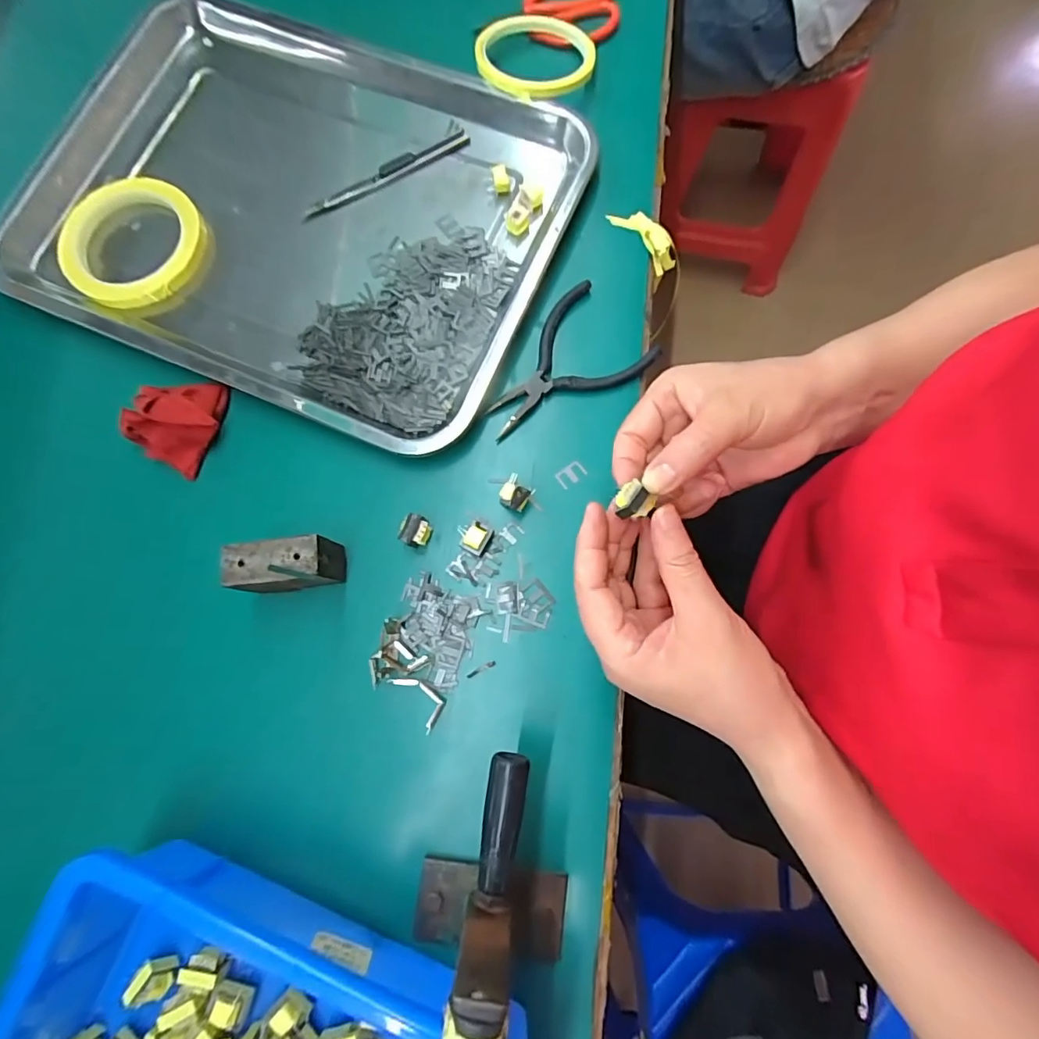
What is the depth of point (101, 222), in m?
0.37
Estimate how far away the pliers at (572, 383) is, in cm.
34.4
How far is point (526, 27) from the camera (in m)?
0.39
